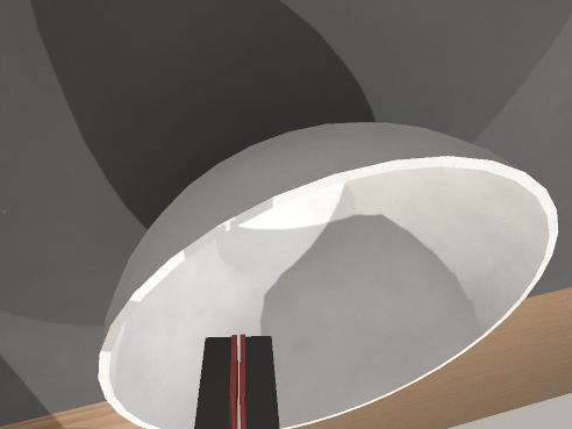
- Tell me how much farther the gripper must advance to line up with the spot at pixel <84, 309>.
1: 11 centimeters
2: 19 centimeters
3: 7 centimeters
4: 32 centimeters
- 3: 7 centimeters
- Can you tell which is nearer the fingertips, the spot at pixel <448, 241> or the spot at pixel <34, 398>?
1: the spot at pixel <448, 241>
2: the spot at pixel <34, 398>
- 1: the spot at pixel <448, 241>
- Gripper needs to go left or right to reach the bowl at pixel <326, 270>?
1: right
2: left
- 1: right
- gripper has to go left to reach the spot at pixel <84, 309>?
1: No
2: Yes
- 2: Yes
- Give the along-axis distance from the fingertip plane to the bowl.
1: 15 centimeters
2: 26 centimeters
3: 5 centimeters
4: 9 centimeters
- 4: 9 centimeters
